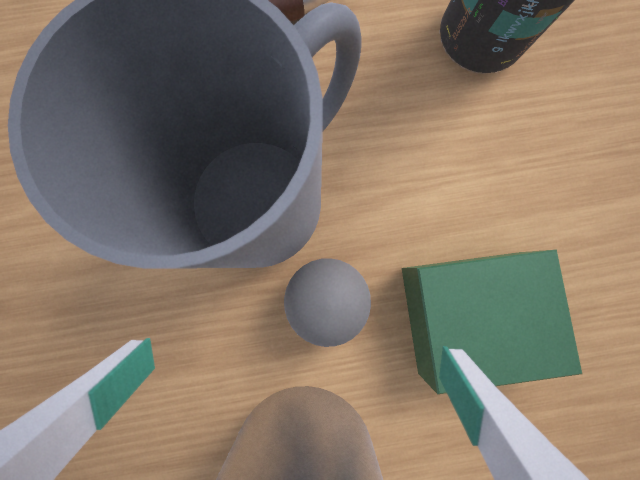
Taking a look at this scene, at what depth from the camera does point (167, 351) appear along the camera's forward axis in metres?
0.165

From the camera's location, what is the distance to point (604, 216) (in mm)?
172

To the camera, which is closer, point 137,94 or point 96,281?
point 137,94

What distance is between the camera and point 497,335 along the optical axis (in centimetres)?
13.8

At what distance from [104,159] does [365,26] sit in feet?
0.555

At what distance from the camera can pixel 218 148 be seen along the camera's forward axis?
0.542 feet

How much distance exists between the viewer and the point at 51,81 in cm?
7.7

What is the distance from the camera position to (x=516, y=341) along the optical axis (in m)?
0.138

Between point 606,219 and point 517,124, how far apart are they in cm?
7.6

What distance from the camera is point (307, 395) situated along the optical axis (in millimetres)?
151

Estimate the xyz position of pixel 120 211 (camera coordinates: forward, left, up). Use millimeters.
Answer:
(98, 67, 9)

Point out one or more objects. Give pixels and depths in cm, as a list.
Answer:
- mug (180, 128): 13.2 cm
- box (493, 317): 13.9 cm
- ball (327, 302): 12.5 cm

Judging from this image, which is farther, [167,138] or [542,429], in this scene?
[542,429]

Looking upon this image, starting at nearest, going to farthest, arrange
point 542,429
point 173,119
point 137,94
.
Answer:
point 137,94 → point 173,119 → point 542,429

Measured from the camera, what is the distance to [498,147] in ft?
0.578

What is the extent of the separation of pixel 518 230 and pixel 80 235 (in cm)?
20.0

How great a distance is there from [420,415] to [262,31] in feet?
0.618

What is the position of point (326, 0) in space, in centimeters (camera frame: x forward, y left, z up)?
(17.5, -0.4, 14.3)
